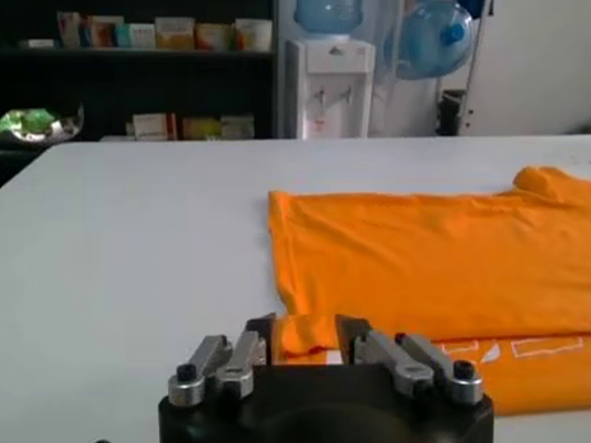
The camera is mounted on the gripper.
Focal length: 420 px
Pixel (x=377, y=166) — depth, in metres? 0.627 metres
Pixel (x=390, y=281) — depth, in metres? 0.368 metres
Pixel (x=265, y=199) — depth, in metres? 0.517 metres
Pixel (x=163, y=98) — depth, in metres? 1.874 metres
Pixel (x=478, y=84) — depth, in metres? 2.087 metres
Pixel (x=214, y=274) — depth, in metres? 0.372 metres
